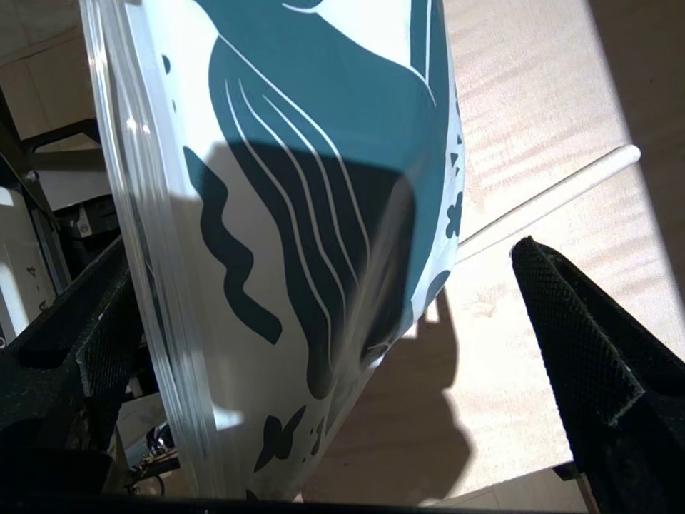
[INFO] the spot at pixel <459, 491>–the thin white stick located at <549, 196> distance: 15.1 cm
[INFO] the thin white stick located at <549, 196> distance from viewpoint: 23.1 cm
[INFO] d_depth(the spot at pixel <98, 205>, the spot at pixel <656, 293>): 47.0 cm
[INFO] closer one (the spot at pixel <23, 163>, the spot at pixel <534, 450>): the spot at pixel <534, 450>
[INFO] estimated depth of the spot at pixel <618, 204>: 23.7 cm
